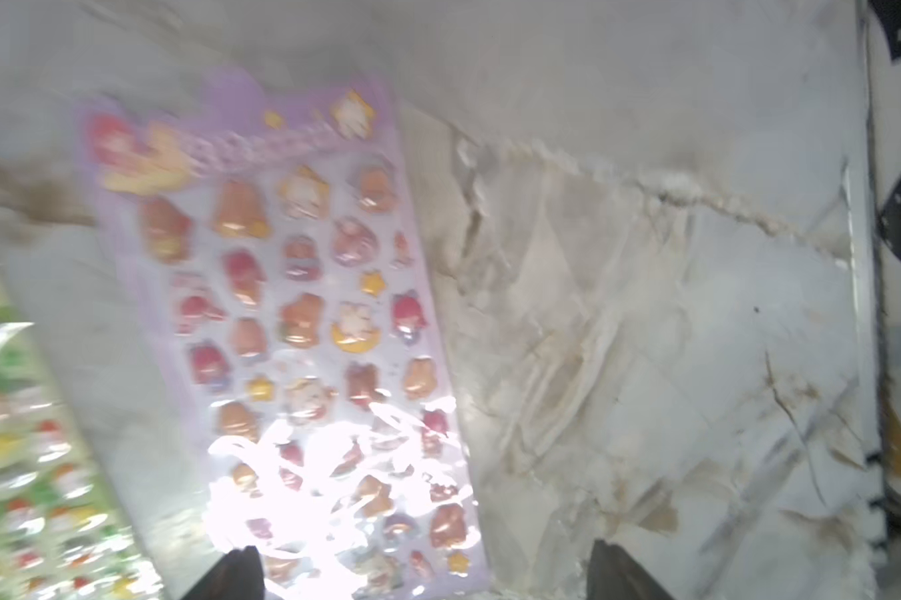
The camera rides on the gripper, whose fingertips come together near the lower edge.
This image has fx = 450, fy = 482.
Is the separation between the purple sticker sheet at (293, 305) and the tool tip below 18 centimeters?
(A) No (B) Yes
(B)

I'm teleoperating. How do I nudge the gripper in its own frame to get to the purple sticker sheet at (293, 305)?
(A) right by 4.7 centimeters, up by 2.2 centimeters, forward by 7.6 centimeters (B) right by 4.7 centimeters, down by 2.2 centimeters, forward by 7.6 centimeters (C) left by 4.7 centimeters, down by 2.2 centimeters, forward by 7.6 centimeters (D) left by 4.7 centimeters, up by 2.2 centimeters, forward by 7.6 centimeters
(D)

